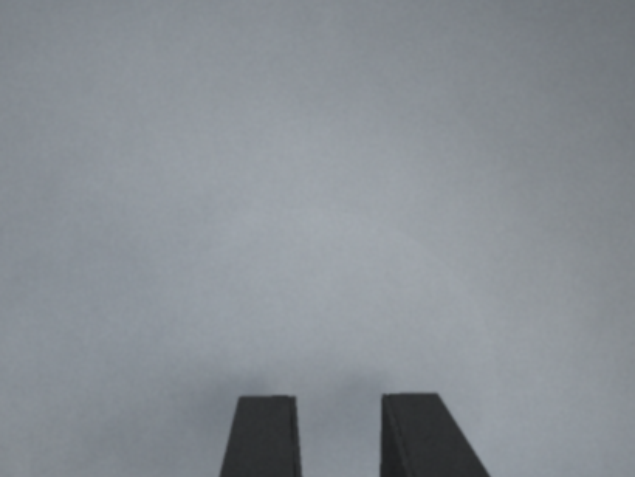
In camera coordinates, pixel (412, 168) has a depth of 13.5 cm.
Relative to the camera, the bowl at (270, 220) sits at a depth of 13.8 cm.
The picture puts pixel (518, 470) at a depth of 15.4 cm.
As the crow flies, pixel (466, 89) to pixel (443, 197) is 2.3 cm.
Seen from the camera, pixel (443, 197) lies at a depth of 13.7 cm.
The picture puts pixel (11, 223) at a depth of 12.6 cm.
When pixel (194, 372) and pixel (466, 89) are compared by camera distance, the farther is pixel (194, 372).
